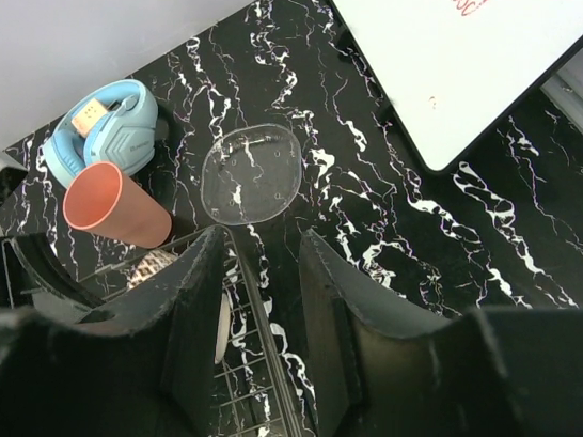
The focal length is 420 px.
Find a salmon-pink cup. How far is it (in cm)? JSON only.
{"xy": [98, 199], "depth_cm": 53.3}
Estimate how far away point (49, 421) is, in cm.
3.9
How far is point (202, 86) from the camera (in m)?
0.69
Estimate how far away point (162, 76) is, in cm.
73.8
